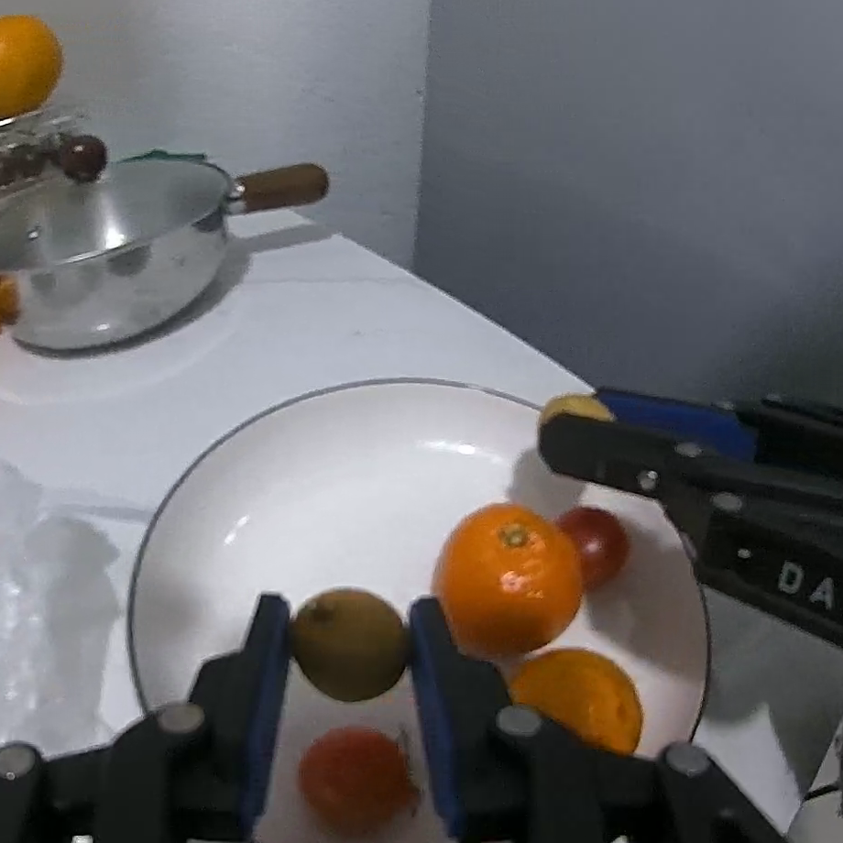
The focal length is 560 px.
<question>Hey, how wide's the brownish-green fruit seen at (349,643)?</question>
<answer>About 24 millimeters.</answer>
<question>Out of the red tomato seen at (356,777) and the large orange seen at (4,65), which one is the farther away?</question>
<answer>The large orange.</answer>
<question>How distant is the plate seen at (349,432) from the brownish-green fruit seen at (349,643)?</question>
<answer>About 116 millimeters.</answer>
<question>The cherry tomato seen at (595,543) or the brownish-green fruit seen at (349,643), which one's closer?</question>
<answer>The brownish-green fruit.</answer>
